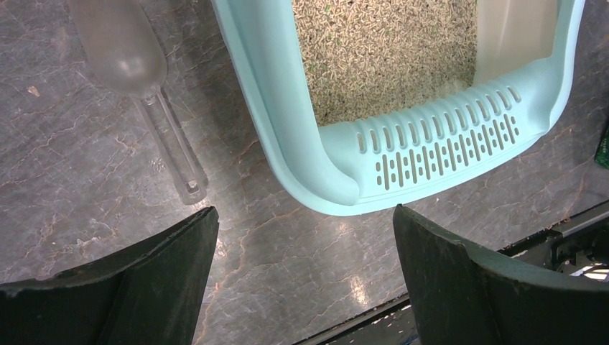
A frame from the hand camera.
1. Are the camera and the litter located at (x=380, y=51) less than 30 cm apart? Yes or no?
No
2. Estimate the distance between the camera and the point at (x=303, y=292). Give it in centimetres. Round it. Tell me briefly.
Estimated at 40 cm.
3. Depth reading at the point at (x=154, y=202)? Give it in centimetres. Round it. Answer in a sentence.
The camera is 33 cm from the point at (x=154, y=202).
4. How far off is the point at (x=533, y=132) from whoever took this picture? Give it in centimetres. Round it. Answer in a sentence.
That's 31 cm.
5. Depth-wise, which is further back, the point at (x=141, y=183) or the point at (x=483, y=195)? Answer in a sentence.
The point at (x=483, y=195) is more distant.
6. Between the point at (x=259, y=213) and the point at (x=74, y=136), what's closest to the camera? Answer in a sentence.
The point at (x=74, y=136) is closer to the camera.
